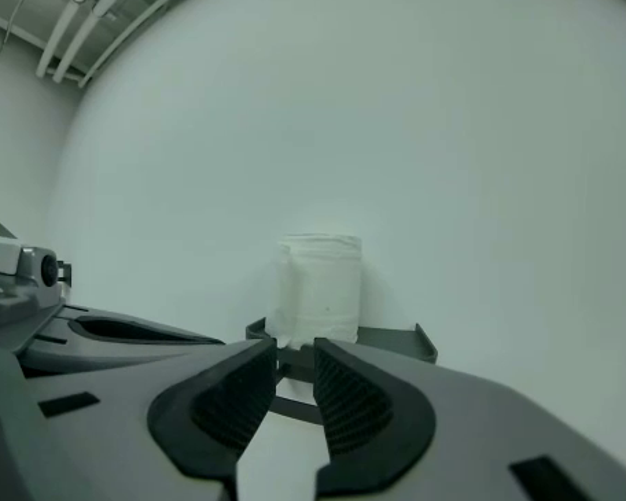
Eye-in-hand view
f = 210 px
Operator: I want the one farther from the camera, point x=223, y=121 or point x=117, y=203.
Robot: point x=117, y=203
Operator: What is the depth value of point x=332, y=198 (meters)? Number only.
Robot: 0.271
Operator: What depth does the camera see point x=433, y=232 at (meters)? Number only.
Robot: 0.236
Operator: At what distance from the camera does point x=142, y=240 appear (meters)? Number only.
Robot: 0.375
Operator: 0.17 metres — is point x=214, y=122 closer than that to the camera?
Robot: No.
